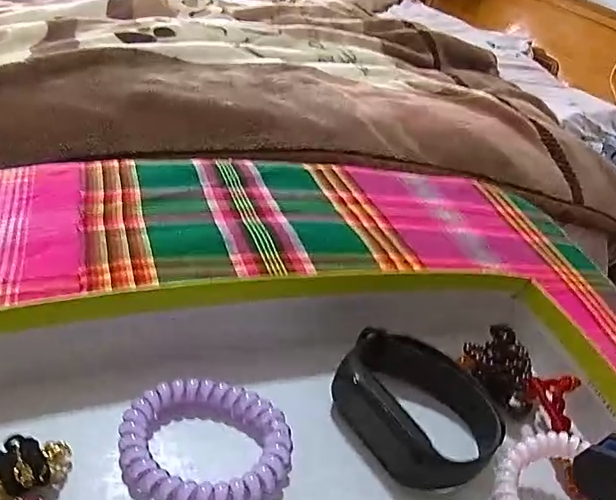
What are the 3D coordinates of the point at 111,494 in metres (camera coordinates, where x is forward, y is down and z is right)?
(0.138, 0.069, -0.056)

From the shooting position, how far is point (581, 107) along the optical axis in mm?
1232

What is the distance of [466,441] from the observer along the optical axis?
19.0 cm

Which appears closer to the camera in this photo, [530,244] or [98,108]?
[530,244]

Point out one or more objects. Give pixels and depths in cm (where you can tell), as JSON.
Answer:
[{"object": "black wristband", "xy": [367, 405], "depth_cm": 17.3}, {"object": "purple coil tie", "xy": [140, 440]}, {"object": "black-and-gold clip", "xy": [20, 467], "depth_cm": 12.5}, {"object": "white tray", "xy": [203, 298], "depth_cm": 18.4}]

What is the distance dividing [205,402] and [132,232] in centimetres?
12.3

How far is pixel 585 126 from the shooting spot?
116.2 centimetres

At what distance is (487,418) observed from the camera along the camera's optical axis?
7.36 inches

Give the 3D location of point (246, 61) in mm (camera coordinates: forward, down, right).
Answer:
(888, -324, -87)

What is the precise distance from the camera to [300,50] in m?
1.045

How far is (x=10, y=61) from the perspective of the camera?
26.92 inches

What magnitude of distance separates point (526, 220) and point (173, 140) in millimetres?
395

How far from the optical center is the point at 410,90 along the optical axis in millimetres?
983

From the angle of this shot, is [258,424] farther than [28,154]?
No

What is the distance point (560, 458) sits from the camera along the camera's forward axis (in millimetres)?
190

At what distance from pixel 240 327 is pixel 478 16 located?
6.890 ft

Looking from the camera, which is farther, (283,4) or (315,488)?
(283,4)

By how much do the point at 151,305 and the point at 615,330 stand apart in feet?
0.920
